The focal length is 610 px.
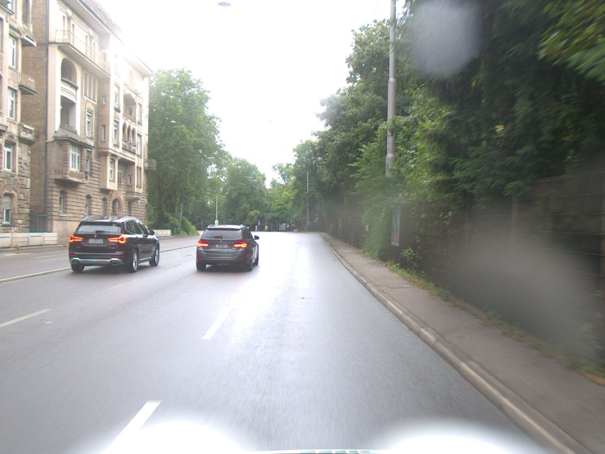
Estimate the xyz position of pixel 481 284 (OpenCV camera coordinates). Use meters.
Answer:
(3.00, 0.91, 10.14)

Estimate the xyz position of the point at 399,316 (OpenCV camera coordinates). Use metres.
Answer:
(1.68, 1.47, 10.54)

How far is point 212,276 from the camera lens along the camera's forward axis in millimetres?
17639

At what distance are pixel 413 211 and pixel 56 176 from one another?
1499 inches

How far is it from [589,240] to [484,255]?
8.75ft

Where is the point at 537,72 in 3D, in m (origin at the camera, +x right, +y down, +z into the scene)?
(3.27, -2.05, 8.40)

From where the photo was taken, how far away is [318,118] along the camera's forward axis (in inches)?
1656

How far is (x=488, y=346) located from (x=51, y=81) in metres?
47.8

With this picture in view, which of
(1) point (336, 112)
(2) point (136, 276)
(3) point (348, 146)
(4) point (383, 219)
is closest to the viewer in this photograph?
(2) point (136, 276)

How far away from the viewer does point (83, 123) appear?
5363 cm

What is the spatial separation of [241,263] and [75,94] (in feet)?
128

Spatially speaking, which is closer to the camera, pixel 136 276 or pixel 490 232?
pixel 490 232

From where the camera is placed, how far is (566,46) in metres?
6.64

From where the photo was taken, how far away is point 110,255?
1732 cm

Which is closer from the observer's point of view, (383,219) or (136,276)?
(136,276)

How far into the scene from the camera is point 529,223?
27.1 feet

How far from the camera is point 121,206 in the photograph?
6461 centimetres

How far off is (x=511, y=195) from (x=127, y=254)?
1213 centimetres

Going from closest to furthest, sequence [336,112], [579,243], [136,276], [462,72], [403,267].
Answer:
[579,243] → [462,72] → [136,276] → [403,267] → [336,112]

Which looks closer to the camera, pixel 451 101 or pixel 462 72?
pixel 462 72

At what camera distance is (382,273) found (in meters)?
17.2

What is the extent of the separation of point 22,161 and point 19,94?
14.1 feet

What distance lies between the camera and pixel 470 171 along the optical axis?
9.46m
